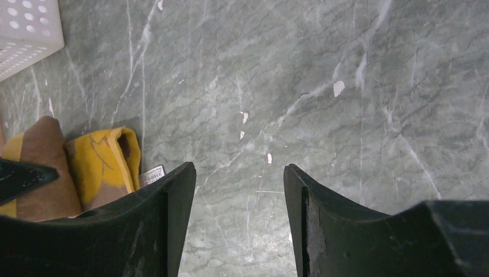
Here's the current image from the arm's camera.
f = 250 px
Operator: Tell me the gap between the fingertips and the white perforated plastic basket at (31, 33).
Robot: 337mm
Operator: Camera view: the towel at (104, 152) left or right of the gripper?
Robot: left
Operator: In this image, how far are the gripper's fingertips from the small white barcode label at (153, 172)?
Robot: 162mm
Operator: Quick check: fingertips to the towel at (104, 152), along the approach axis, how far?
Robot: 94mm
